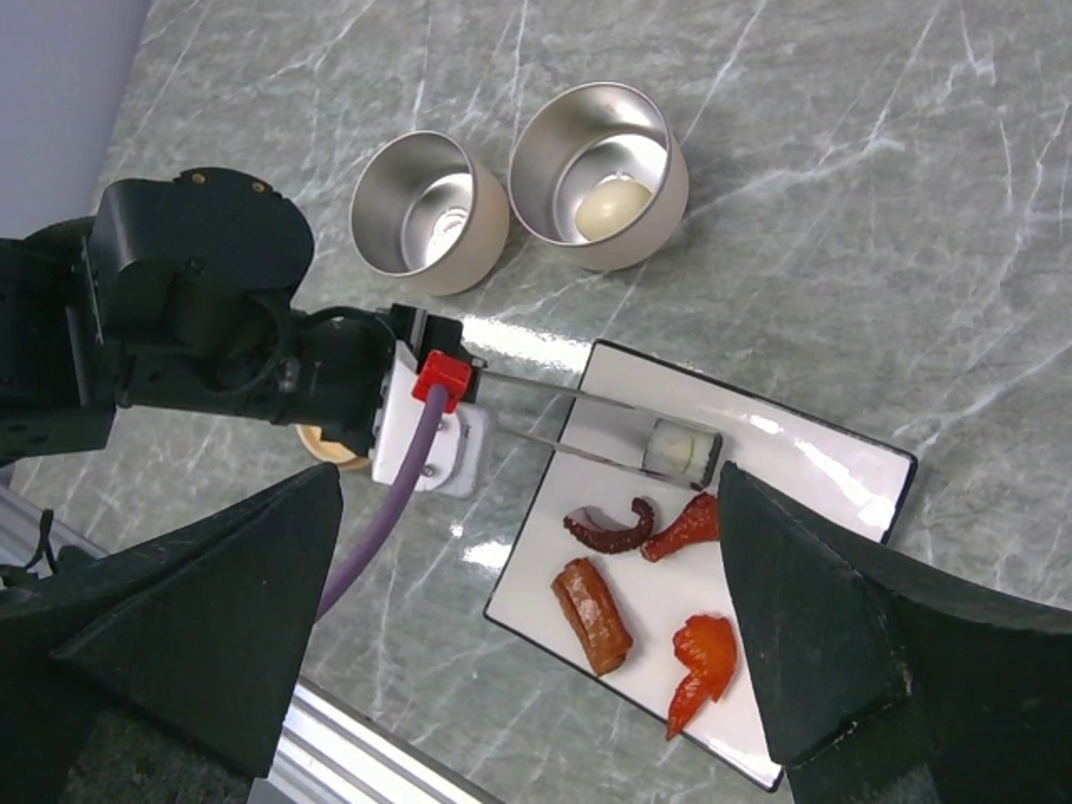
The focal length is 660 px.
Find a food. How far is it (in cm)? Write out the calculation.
Pixel: (582, 593)
Edge pixels: (568, 564), (618, 665)
Size in pixels = sqrt((618 - 568)**2 + (665 - 564)**2) = 113 px
Actual size ~ 7.1 cm
Distance from the camera = focal length * actual size / size in pixels = 660 * 7.1 / 113 = 41.5 cm
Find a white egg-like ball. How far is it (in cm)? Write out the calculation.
Pixel: (615, 201)
Edge pixels: (582, 235), (635, 182)
Size in pixels = sqrt((635 - 582)**2 + (235 - 182)**2) = 75 px
Actual size ~ 5.1 cm
Distance from the camera = focal length * actual size / size in pixels = 660 * 5.1 / 75 = 44.9 cm
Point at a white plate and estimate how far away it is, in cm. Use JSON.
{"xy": [850, 478], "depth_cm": 38.8}
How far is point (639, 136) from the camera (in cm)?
47.9
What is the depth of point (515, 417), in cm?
50.9
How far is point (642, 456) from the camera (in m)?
0.447
